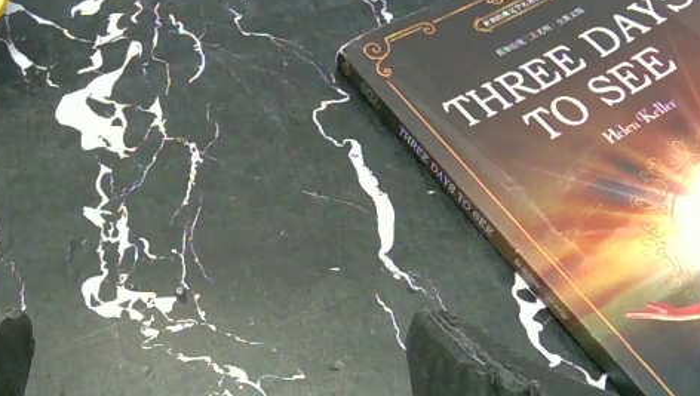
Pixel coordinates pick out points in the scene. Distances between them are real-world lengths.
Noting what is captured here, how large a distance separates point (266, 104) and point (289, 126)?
0.047 feet

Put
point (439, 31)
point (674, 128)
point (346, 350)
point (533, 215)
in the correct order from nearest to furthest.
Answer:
point (346, 350) < point (533, 215) < point (674, 128) < point (439, 31)

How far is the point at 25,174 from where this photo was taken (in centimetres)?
21.9

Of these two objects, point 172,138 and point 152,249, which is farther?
point 172,138

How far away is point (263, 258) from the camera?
21.1 cm

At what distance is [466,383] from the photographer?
0.112m

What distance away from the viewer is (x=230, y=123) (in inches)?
9.48

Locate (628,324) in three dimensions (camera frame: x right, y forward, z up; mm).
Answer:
(82, 204, -38)

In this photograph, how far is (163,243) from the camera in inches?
8.25

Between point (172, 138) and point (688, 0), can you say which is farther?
point (688, 0)

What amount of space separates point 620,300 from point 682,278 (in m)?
0.022

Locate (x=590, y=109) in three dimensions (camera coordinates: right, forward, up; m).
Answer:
(0.084, 0.247, 0.031)

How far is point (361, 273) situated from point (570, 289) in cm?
6.4

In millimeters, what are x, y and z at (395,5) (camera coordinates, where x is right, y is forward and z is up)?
(18, 285, 81)

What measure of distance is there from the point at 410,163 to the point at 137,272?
104 mm

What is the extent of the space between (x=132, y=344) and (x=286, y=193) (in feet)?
0.244

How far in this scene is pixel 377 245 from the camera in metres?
0.218

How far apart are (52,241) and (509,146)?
16.1 centimetres

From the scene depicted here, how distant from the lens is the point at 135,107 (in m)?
0.241

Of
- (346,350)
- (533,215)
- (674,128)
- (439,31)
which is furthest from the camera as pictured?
(439,31)

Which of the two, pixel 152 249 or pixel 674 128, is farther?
pixel 674 128

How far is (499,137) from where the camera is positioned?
0.782 feet

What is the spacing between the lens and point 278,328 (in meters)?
0.198
